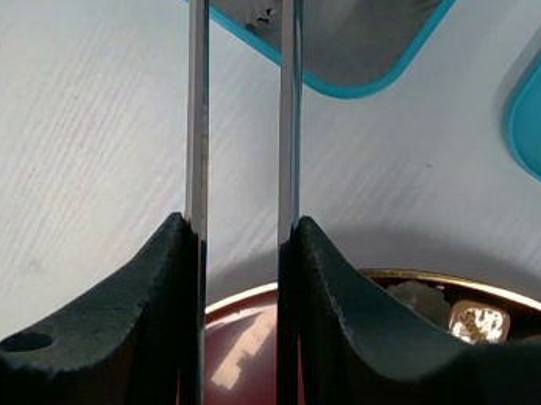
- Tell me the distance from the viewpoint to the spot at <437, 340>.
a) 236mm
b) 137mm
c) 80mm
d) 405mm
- c)
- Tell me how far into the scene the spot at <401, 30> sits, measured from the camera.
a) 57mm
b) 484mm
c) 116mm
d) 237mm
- d)
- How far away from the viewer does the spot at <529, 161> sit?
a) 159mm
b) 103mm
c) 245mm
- c)
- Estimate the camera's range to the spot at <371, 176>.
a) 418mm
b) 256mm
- b)
